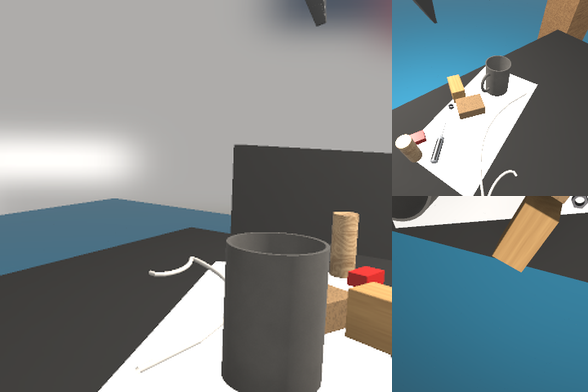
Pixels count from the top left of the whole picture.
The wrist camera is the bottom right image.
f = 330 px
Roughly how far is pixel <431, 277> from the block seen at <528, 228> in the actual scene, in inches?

51.7 in.

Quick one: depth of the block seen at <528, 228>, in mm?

361 mm.

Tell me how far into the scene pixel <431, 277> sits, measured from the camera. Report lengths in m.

1.630 m.

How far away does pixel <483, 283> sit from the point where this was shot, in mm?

1568 mm.

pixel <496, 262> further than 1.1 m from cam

Yes.

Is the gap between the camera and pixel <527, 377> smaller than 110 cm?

No.

